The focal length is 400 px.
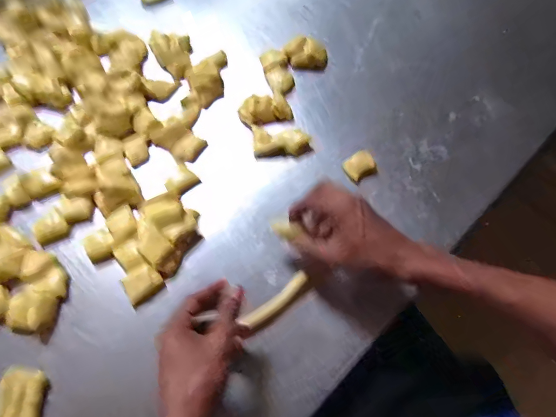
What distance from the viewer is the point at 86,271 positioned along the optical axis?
51.0 cm

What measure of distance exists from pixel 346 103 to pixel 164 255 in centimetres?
35.5

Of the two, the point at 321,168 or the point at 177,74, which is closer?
the point at 321,168

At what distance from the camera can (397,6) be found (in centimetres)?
70.0

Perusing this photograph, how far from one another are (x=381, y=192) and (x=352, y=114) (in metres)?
0.14

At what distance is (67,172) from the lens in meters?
0.55

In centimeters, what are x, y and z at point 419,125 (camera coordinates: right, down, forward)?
(21.3, -12.5, 59.4)

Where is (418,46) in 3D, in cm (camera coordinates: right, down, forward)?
(24.0, -27.7, 67.3)

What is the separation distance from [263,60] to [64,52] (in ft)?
1.03

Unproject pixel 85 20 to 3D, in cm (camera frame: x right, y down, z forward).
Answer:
(-32.5, -31.9, 69.9)

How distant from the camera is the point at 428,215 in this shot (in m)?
0.54

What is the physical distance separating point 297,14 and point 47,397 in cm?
67.5

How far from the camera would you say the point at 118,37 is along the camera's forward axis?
0.67 m

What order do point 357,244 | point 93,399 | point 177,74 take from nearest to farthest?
point 357,244, point 93,399, point 177,74

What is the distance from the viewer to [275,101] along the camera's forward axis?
1.953 feet

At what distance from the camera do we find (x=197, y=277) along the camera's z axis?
19.96 inches

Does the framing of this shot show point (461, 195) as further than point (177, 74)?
No

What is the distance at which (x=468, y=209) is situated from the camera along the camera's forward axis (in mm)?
536

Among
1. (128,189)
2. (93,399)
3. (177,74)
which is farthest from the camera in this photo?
(177,74)

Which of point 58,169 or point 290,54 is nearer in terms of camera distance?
point 58,169

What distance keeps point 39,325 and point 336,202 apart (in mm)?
369

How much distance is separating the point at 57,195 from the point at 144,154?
13.1cm

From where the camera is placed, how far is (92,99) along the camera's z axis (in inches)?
23.86
